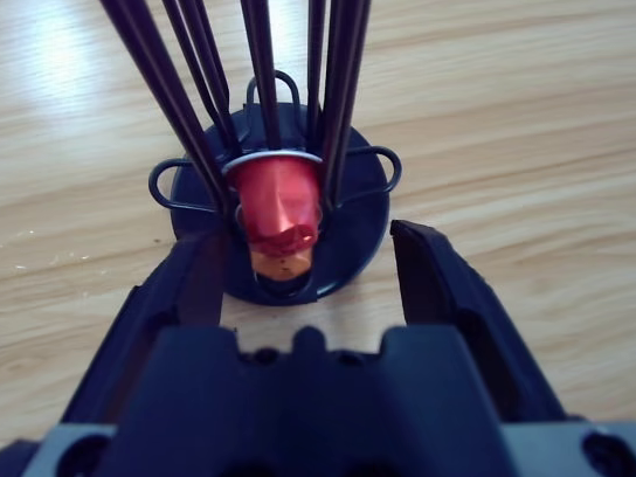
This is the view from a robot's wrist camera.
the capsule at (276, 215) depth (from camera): 112 mm
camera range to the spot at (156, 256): 172 mm
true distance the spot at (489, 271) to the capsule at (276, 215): 123 mm
